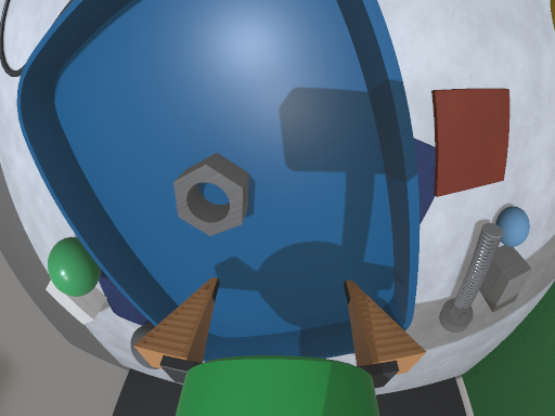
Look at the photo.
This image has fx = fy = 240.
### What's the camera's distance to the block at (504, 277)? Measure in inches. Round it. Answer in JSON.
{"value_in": 5}

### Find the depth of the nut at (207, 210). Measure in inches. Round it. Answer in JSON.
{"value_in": 5}

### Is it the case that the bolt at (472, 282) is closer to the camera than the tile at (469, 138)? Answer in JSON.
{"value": false}

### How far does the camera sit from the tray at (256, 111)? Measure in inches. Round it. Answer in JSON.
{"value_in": 5}

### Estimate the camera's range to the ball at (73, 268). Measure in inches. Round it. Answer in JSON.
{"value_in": 6}

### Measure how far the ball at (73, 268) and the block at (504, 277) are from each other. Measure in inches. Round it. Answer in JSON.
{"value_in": 15}

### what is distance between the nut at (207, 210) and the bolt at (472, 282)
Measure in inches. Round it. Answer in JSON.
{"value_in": 9}

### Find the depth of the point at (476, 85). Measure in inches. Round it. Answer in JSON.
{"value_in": 4}

